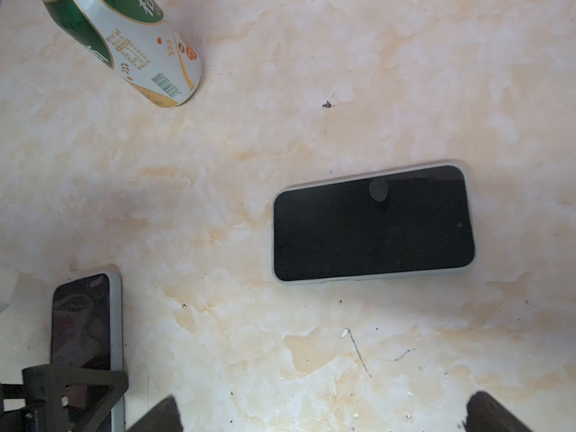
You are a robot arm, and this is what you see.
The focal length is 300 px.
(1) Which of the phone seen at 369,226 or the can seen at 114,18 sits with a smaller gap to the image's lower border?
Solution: the phone
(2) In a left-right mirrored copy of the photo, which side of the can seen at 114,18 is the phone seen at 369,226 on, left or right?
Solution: left
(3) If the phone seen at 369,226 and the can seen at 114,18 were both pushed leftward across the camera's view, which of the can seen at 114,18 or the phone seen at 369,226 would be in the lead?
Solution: the can
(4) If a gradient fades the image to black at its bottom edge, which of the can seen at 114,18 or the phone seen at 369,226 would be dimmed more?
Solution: the phone
